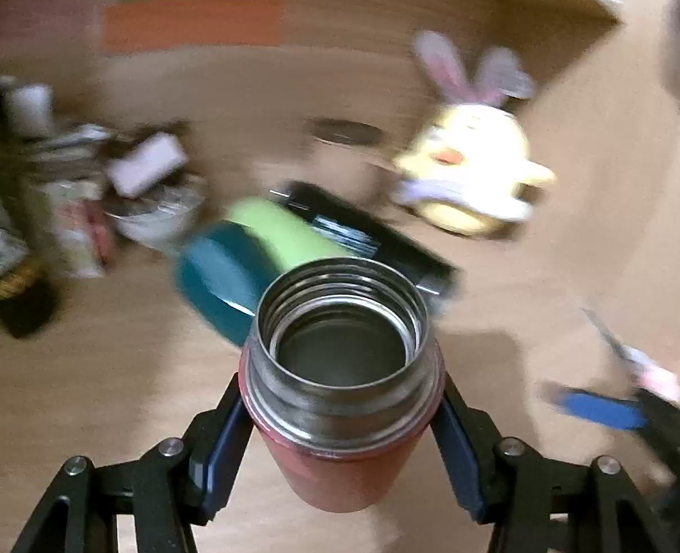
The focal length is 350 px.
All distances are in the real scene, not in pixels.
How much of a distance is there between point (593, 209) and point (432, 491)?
36.7cm

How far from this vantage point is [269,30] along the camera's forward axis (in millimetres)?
322

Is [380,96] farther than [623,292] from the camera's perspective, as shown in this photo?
Yes

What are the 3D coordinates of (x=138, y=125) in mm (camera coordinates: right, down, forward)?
(-232, -177, 326)

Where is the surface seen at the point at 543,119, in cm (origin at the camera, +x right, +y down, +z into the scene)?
(27.3, -21.6, 37.7)

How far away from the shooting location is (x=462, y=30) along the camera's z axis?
392 millimetres

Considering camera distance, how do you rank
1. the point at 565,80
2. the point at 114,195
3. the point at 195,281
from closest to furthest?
the point at 195,281 → the point at 114,195 → the point at 565,80

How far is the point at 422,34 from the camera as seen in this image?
0.37m

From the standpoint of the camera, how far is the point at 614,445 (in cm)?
20.4

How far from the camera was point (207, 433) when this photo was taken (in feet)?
0.25

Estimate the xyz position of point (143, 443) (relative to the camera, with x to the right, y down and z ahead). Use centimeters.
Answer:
(-12.6, 10.4, 17.7)

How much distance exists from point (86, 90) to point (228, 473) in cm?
41.5

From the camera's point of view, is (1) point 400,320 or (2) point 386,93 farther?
(2) point 386,93

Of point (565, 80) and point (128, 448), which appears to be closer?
point (128, 448)

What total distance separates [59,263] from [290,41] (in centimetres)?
35.2

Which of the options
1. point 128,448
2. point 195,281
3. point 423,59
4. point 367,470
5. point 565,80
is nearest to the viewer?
point 367,470

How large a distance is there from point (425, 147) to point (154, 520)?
1.503 ft

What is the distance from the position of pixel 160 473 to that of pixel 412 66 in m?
0.51

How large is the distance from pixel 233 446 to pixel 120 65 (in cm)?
40.2

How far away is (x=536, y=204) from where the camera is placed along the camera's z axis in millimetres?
421

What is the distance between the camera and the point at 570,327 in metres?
0.33

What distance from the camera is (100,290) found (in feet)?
0.92

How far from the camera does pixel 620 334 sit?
314 millimetres
